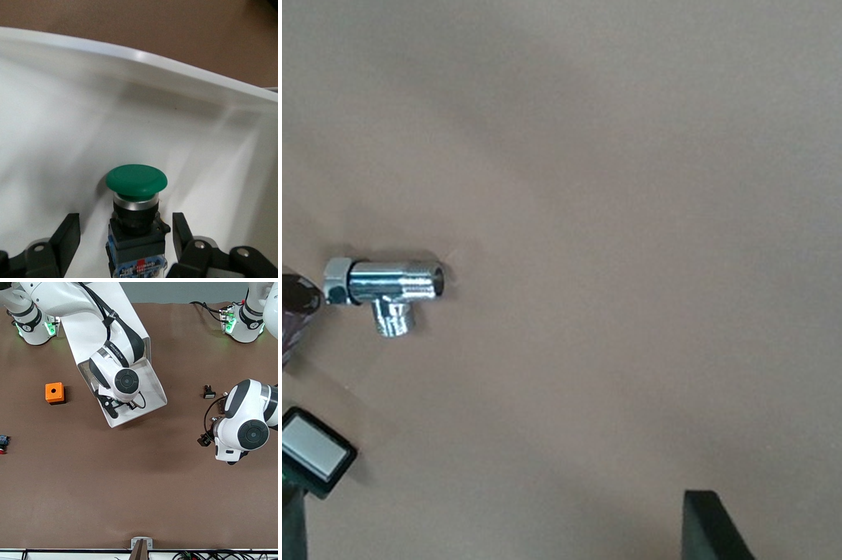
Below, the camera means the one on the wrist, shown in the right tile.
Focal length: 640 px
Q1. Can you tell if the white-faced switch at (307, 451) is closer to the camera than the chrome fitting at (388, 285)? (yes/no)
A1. No

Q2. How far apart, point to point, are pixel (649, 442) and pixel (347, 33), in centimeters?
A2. About 24.9 cm

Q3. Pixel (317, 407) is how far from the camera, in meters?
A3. About 0.379 m

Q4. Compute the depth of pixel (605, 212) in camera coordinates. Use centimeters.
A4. About 29.3 cm

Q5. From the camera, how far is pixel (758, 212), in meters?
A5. About 0.279 m

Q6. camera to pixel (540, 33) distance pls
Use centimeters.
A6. About 26.7 cm

